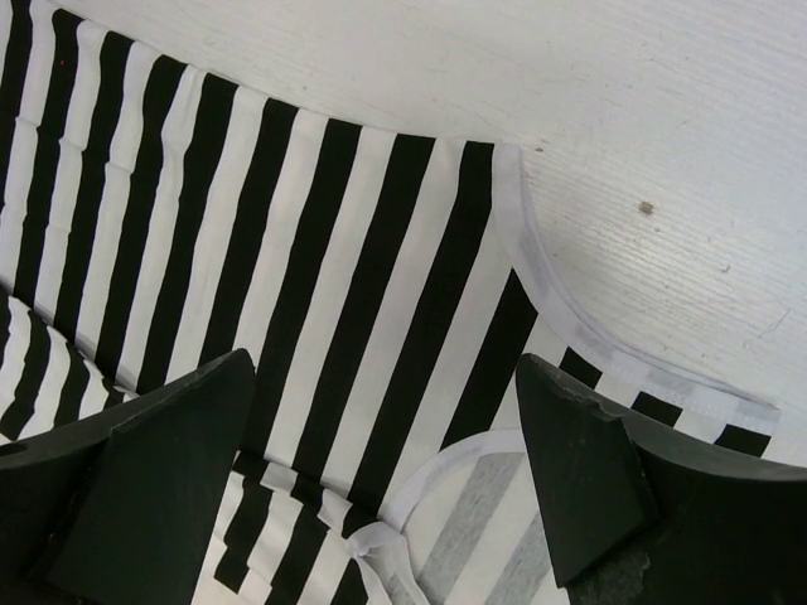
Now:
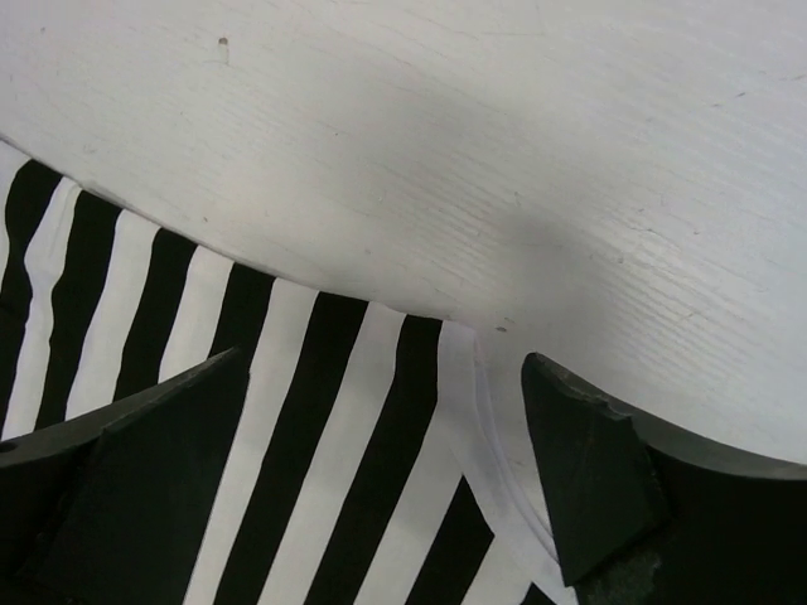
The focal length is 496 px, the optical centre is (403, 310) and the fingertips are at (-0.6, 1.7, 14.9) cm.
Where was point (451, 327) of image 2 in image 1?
[501, 149]
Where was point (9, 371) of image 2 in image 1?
[144, 228]
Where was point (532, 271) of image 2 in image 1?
[563, 102]
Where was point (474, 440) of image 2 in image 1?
[521, 234]
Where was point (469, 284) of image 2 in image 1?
[514, 117]
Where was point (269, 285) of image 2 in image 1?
[357, 133]
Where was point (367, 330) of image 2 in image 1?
[436, 159]
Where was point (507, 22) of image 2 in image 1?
out of view
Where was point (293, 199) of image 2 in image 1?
[375, 64]
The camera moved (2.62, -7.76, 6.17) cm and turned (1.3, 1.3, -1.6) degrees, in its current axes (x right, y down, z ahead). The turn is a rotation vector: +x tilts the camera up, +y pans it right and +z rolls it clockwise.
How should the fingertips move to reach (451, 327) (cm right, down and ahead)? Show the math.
Match in image 1: (501, 149)
Lens distortion: small
With the camera's turn undone = (501, 149) rotated by (-1.3, -1.3, 1.6) degrees = (493, 165)
Parallax in y = 165 − 327 = -162 px
Pixels from centre = 165 − 310 = -145 px
Depth = (focal length × move down − pixels from centre × move ahead) ÷ parallax = (496 × (-7.76) − (-145) × 6.17) ÷ (-162) = (-3848.96 − (-894.65)) ÷ (-162) = -2954.31 ÷ (-162) = 18.2 cm
Right of the camera = (x − centre x) × depth ÷ focal length = (451 − 403) × 18.2 ÷ 496 = 1.8 cm
Down from the camera = (y − centre y) × depth ÷ focal length = (327 − 310) × 18.2 ÷ 496 = 0.6 cm
From the fingertips = (right, down, depth) − fingertips = (1.8, 0.6, 18.2) − (-0.6, 1.7, 14.9) = (2.4, -1.1, 3.3) cm
Would closing now pinch that exact spot? no
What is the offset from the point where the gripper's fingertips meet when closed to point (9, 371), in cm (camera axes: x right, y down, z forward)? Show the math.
Match in image 1: (144, 228)
Lens distortion: small
With the camera's turn undone = (144, 228) rotated by (-1.3, -1.3, 1.6) degrees = (133, 231)
Parallax in y = 231 − 371 = -140 px
Pixels from centre = 231 − 310 = -79 px
Depth = (focal length × move down − pixels from centre × move ahead) ÷ parallax = (496 × (-7.76) − (-79) × 6.17) ÷ (-140) = (-3848.96 − (-487.43)) ÷ (-140) = -3361.53 ÷ (-140) = 24.0 cm
Right of the camera ≈ -19.4 cm
Down from the camera ≈ 3.0 cm
From the fingertips = (right, down, depth) − fingertips = (-19.4, 3.0, 24.0) − (-0.6, 1.7, 14.9) = (-18.8, 1.3, 9.1) cm
Would closing now pinch that exact spot? no
